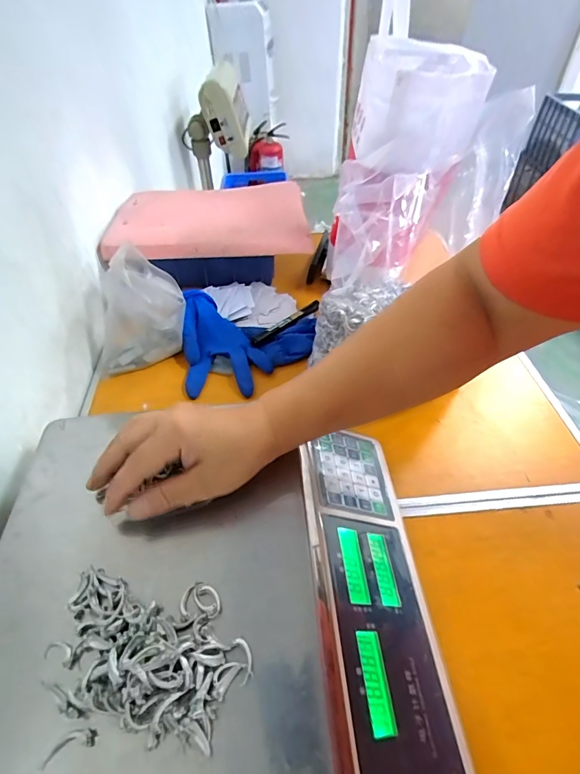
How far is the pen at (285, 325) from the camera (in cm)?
60.2
